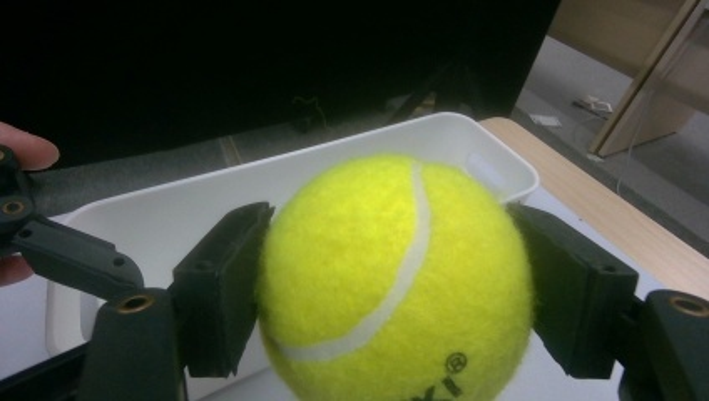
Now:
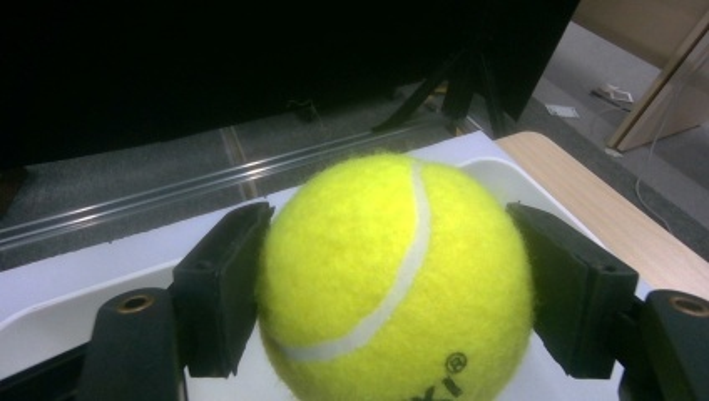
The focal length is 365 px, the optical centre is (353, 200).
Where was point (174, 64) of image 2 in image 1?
[177, 76]
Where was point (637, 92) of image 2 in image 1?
[615, 102]
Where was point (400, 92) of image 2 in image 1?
[390, 105]
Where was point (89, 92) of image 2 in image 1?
[96, 103]
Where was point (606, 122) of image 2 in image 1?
[587, 130]
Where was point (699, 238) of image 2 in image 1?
[677, 235]
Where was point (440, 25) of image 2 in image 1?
[427, 41]
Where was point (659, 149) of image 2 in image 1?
[637, 154]
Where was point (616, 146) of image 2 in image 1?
[597, 151]
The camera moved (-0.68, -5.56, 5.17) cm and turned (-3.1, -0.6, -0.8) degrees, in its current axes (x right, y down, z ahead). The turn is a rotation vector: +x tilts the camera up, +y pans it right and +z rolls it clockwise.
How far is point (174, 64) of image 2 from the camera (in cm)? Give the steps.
In image 1: (177, 76)
Lens distortion: small
With the camera's turn undone = (177, 76) rotated by (3.1, 0.6, 0.8) degrees = (180, 52)
Disparity in y = 52 − 64 = -12 px
Pixels from centre = 52 − 200 = -148 px
Depth = (focal length × move down − pixels from centre × move ahead) ÷ disparity = (365 × (-5.56) − (-148) × 5.17) ÷ (-12) = (-2029.4 − (-765.16)) ÷ (-12) = -1264.24 ÷ (-12) = 105.4 cm
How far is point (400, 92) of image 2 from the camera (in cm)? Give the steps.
In image 1: (390, 105)
Lens distortion: small
With the camera's turn undone = (390, 105) rotated by (3.1, 0.6, 0.8) degrees = (396, 84)
Disparity in y = 84 − 92 = -8 px, too small to triangulate
Depth ≈ 163.7 cm
